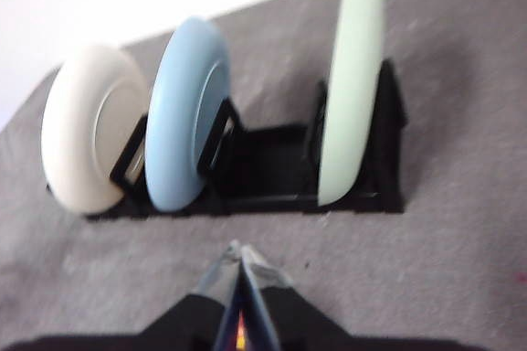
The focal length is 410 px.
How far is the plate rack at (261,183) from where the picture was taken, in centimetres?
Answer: 45.5 centimetres.
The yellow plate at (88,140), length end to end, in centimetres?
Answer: 18.1 centimetres.
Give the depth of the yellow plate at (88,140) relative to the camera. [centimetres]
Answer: 42.1 centimetres.
